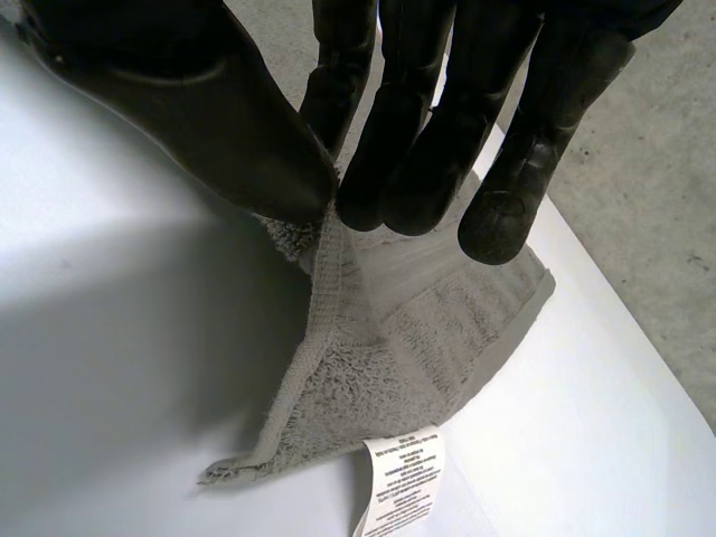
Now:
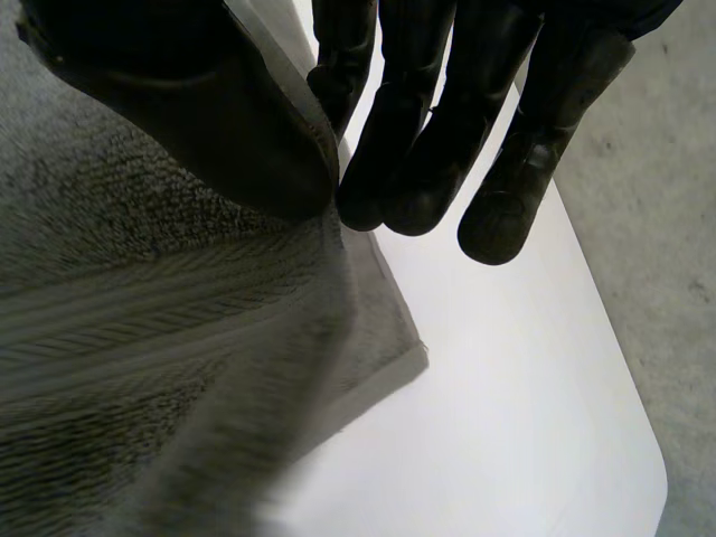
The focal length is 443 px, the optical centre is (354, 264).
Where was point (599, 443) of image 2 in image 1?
[663, 416]
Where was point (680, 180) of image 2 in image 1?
[657, 171]
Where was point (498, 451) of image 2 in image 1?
[606, 436]
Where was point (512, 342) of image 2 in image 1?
[577, 337]
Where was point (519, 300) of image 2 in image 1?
[566, 299]
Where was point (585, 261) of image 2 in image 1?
[590, 257]
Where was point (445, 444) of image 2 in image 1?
[572, 437]
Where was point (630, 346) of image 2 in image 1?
[649, 324]
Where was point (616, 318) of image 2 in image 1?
[631, 302]
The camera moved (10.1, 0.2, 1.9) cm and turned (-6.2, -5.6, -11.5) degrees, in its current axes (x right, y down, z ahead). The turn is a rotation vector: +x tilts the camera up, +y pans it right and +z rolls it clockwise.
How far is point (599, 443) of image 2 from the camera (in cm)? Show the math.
In image 1: (663, 416)
Lens distortion: small
Corrected for the turn = (663, 416) rotated by (6.2, 5.6, 11.5) degrees = (684, 437)
Disparity in x = 684 − 599 = 85 px
Pixels from centre = 684 − 354 = 330 px
Depth = (focal length × move right − pixels from centre × move ahead) ÷ disparity = (443 × 10.1 − 330 × 1.9) ÷ 85 = (4474.3 − 627) ÷ 85 = 3847.3 ÷ 85 = 45.3 cm
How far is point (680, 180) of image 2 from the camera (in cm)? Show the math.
In image 1: (657, 171)
Lens distortion: small
Corrected for the turn = (657, 171) rotated by (6.2, 5.6, 11.5) degrees = (753, 185)
Disparity in x = 753 − 680 = 73 px
Pixels from centre = 753 − 354 = 399 px
Depth = (focal length × move right − pixels from centre × move ahead) ÷ disparity = (443 × 10.1 − 399 × 1.9) ÷ 73 = (4474.3 − 758.1) ÷ 73 = 3716.2 ÷ 73 = 50.9 cm
